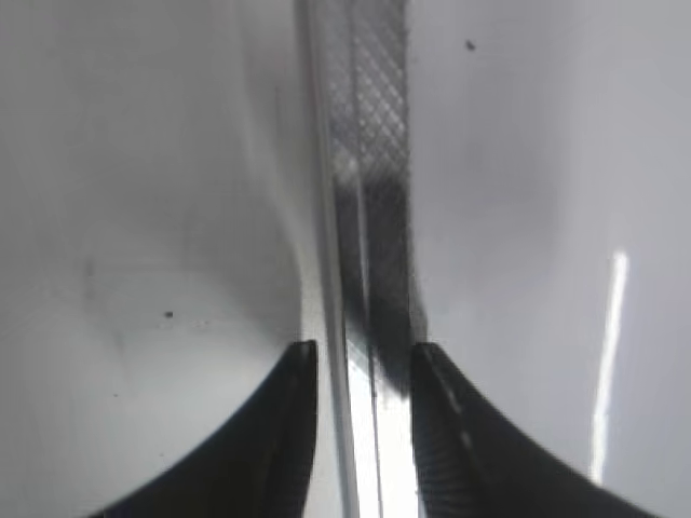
Q: Distance from point x=459, y=174 to the frame rail located at x=373, y=162? [inches] Format: JSON
A: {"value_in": 0.8}
Q: Please report the distance between the lens and point x=502, y=393. [inches] Format: JSON
A: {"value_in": 5.4}
Q: Checking: how far is the frame rail located at x=373, y=162 from my camera right now? [inches] Format: JSON
A: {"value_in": 4.3}
Q: Camera-to-point x=326, y=237 range? [inches] Format: JSON
A: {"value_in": 4.5}
Q: How far off is point x=666, y=297 from point x=524, y=341? [inches] Format: JSON
A: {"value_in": 1.5}
